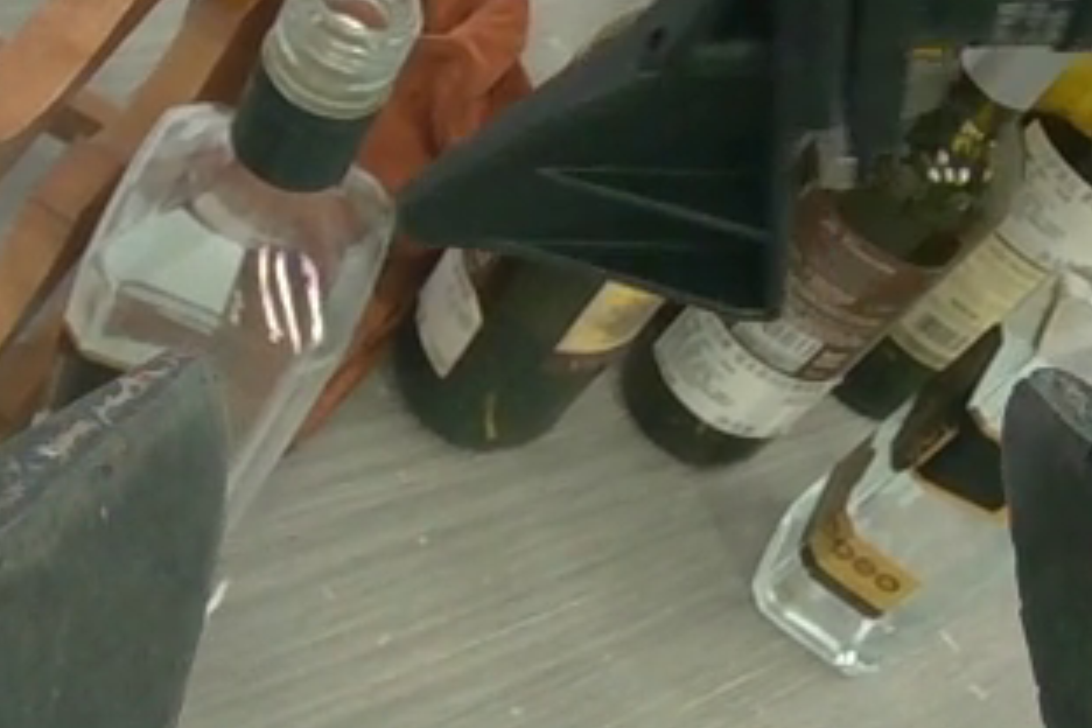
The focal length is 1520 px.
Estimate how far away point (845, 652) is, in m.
0.606
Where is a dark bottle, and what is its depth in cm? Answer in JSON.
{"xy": [729, 376], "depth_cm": 59.0}
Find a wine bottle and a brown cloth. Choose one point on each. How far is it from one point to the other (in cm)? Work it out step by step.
Wine bottle: at (236, 253), depth ≈ 35.6 cm
Brown cloth: at (463, 78), depth ≈ 63.3 cm
Difference in the image plane ≈ 6.8 cm
Depth difference = 63.3 - 35.6 = 27.7 cm
Total distance = sqrt(difference in the image plane^2 + depth difference^2) = sqrt(6.8^2 + 27.7^2) = 28.5 cm
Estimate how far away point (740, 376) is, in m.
0.588
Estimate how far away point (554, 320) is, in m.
0.524
